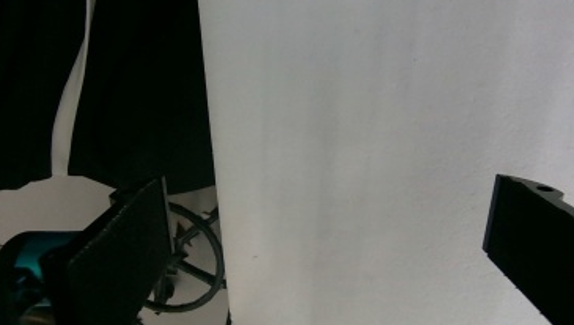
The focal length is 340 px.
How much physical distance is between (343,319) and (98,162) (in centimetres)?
23.1

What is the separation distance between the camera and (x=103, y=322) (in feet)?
0.207

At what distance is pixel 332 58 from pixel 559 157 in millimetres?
127

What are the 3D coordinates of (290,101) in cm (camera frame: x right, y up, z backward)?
(0.2, 3.2, -17.9)

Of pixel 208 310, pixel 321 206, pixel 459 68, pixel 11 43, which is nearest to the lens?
pixel 459 68

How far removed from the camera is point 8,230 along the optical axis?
1054mm

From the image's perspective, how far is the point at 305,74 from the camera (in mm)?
174

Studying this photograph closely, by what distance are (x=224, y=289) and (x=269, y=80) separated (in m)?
0.931

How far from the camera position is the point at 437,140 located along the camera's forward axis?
177 millimetres

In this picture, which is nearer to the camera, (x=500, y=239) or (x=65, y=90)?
(x=500, y=239)

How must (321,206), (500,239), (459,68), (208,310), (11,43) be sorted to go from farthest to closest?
(208,310)
(11,43)
(321,206)
(459,68)
(500,239)

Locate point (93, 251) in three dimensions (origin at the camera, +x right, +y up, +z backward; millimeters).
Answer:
(-35, -16, -62)

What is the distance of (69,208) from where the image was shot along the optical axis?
1.003 meters

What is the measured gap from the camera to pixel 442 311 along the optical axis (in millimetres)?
205

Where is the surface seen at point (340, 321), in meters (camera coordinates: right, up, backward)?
(0.034, -0.101, -0.215)

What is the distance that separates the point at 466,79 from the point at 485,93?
12 millimetres

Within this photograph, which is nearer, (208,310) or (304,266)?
(304,266)

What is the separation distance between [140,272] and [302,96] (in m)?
0.124

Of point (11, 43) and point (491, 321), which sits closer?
point (491, 321)

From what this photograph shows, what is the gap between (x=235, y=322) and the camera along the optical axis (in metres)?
0.224

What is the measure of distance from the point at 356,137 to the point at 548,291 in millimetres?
116

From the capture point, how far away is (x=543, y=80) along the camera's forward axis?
6.42 inches

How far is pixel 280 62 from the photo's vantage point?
0.569 ft
